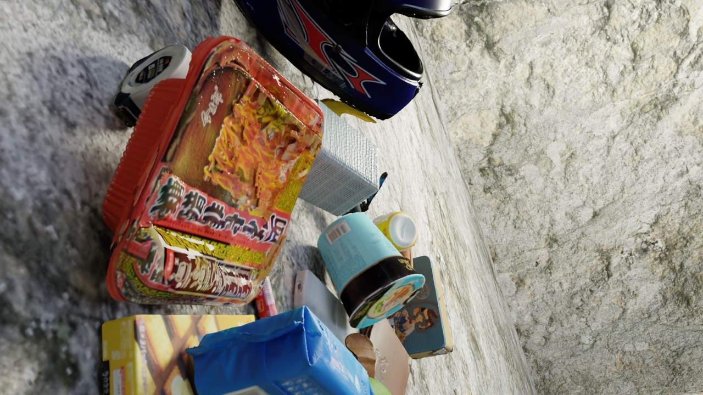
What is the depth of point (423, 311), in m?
0.874
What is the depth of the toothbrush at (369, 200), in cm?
79.5
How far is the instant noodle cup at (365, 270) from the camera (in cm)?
64.9
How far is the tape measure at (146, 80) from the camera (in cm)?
40.8
